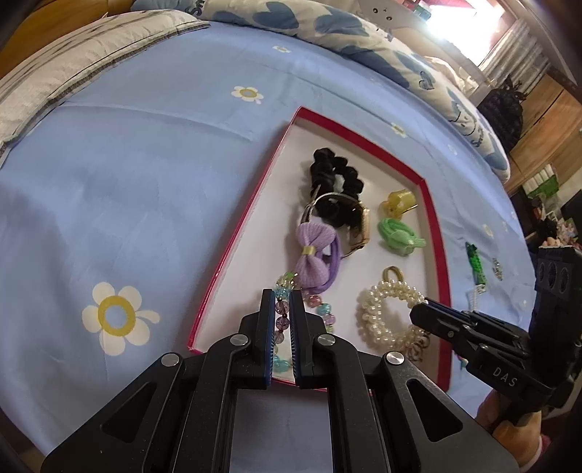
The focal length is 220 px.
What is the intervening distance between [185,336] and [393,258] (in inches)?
7.79

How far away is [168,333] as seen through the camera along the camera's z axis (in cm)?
11.0

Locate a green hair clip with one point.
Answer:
[475,267]

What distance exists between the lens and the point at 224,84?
0.850ft

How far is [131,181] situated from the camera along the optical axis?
15.0cm

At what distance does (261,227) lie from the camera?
0.170 meters

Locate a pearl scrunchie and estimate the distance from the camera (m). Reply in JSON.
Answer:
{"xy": [382, 309], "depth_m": 0.169}

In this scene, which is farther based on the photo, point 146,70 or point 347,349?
point 146,70

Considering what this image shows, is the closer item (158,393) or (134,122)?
(158,393)

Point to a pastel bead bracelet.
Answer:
[282,320]

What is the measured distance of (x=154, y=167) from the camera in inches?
6.41

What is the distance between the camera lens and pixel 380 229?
0.711 feet

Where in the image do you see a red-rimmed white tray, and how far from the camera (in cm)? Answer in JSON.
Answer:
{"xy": [434, 233], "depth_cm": 22.7}

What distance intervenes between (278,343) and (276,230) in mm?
85

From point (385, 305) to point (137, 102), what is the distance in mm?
346

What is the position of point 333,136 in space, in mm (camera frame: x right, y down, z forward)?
(69, -135, 267)

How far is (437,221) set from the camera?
23.1 cm

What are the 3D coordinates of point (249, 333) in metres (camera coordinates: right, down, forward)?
(-0.012, 0.037, 0.083)

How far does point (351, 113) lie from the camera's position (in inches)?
13.14

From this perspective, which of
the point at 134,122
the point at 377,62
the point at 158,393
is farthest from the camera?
the point at 377,62

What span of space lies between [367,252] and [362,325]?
6.9 cm
